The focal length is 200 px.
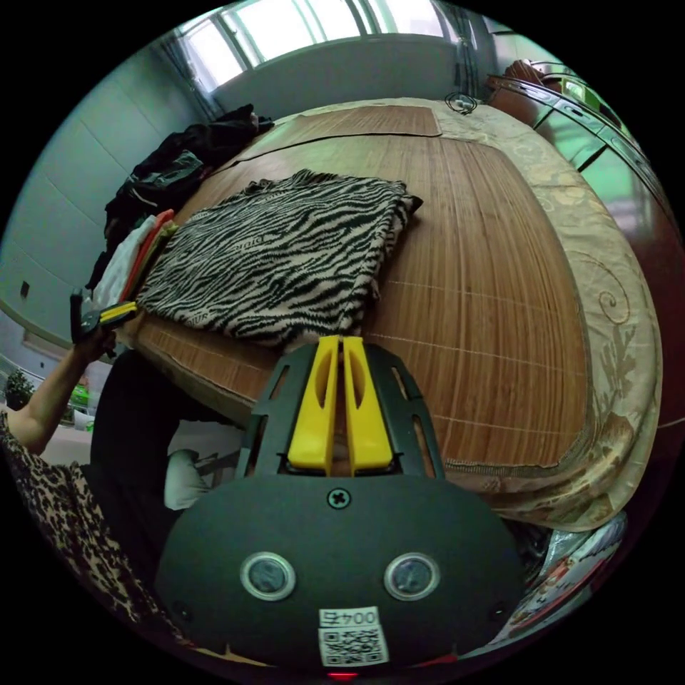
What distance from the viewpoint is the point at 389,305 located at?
21.8 centimetres

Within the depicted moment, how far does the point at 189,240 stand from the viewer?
1.287ft

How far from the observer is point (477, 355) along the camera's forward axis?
0.17m

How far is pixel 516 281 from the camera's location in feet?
0.60

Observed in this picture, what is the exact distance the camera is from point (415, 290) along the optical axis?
0.707 feet

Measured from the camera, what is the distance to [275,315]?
22.9cm

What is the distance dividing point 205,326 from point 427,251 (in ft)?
1.12

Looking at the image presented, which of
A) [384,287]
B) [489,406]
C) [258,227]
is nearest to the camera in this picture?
[489,406]

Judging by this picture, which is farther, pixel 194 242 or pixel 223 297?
pixel 194 242

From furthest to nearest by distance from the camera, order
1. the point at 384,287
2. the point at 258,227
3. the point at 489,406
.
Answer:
the point at 258,227 > the point at 384,287 > the point at 489,406

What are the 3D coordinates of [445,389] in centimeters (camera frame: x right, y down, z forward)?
(9.8, 4.3, 17.5)

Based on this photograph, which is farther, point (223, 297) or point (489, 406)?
point (223, 297)

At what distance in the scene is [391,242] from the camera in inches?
8.98

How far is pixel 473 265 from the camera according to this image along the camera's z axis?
20.5 centimetres

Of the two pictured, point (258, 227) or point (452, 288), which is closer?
point (452, 288)

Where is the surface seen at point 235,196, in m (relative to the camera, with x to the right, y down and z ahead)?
(-0.303, -0.413, 0.404)

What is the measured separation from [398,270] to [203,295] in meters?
0.33

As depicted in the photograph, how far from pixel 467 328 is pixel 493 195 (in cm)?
28.6

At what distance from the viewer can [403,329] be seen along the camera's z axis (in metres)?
0.21

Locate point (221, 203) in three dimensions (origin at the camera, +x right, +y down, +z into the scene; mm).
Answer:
(-363, -416, 422)

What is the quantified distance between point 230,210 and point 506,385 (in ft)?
2.13

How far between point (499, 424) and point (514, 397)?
3.1cm

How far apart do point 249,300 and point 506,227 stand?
0.40 metres
